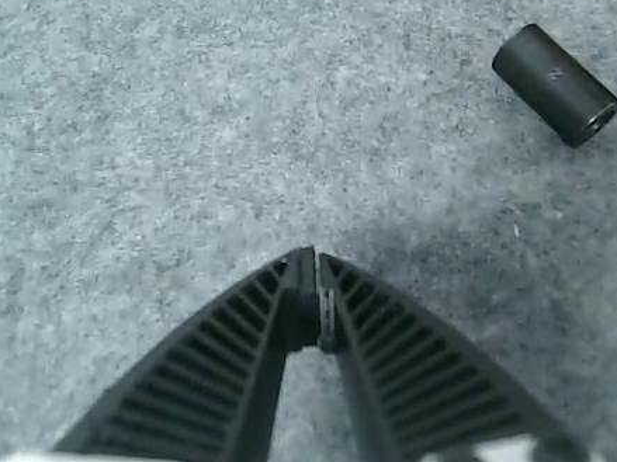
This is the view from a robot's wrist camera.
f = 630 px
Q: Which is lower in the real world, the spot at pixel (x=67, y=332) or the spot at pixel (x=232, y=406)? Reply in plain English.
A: It's the spot at pixel (x=67, y=332).
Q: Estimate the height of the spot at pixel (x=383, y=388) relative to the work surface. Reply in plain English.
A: It's 6.9 centimeters up.
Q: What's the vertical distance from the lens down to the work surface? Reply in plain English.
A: It's 16.9 centimeters up.
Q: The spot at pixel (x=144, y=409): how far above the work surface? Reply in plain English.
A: Its height is 8.1 centimeters.
